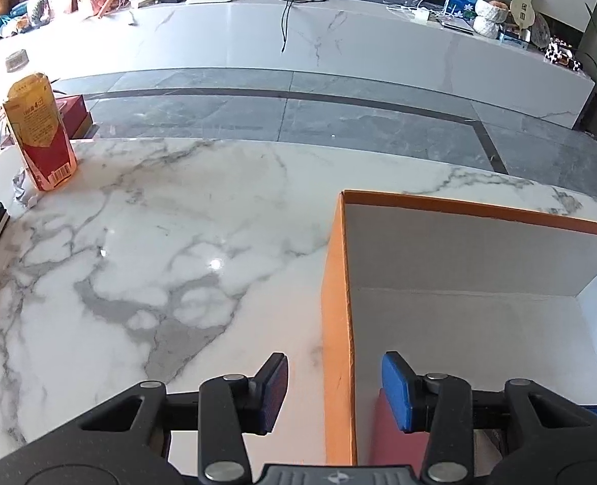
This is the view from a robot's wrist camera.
- Distance of pixel (494,411) from the lens in inches? Number only.
= 3.2
- the depth at pixel (349,10) in inches? Number only.
= 51.5
- How much depth separates pixel (61,332) from pixel (478,158) in inches? Number only.
= 35.8
- How far is pixel (434,154) from me, looking through this camera in inches? Number only.
= 46.6
- distance from camera to pixel (321,344) in inches? Number only.
= 11.8
- camera to pixel (365,302) distance pls
(Unit: inches) Number only.
= 12.8
